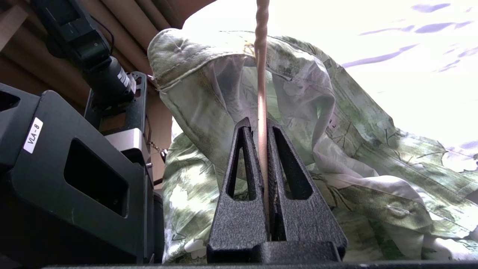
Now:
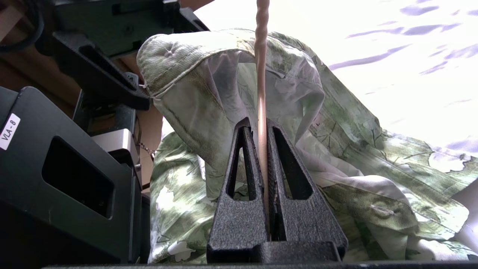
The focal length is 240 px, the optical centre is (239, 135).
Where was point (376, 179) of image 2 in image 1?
[391, 180]
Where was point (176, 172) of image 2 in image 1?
[189, 171]
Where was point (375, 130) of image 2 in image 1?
[389, 129]
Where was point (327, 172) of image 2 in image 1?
[343, 174]
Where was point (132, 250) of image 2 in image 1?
[147, 248]
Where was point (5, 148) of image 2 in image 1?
[31, 151]
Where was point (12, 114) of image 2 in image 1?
[36, 118]
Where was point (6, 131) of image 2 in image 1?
[31, 135]
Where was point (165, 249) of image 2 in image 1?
[182, 247]
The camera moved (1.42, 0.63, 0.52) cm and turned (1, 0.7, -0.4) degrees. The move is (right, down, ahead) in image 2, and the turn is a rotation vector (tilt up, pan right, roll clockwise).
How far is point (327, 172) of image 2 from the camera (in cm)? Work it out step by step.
Match in image 1: (343, 174)
Lens distortion: small
Corrected for the turn = (343, 174) rotated by (-1, -0.7, 0.4) degrees = (340, 179)
Disparity in x = 340 - 327 = 13 px
Pixels from centre = 340 - 239 = 101 px
Depth = (focal length * move right - pixels from centre * move ahead) / disparity = (240 * 1.42 - 101 * 0.52) / 13 = (340.8 - 52.52) / 13 = 288.28 / 13 = 22.2 cm
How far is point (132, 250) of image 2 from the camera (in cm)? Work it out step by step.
Match in image 1: (147, 248)
Lens distortion: small
Corrected for the turn = (147, 248) rotated by (-1, -0.7, 0.4) degrees = (142, 253)
Disparity in x = 142 - 132 = 10 px
Pixels from centre = 142 - 239 = -97 px
Depth = (focal length * move right - pixels from centre * move ahead) / disparity = (240 * 1.42 - (-97) * 0.52) / 10 = (340.8 - (-50.44)) / 10 = 391.24 / 10 = 39.1 cm
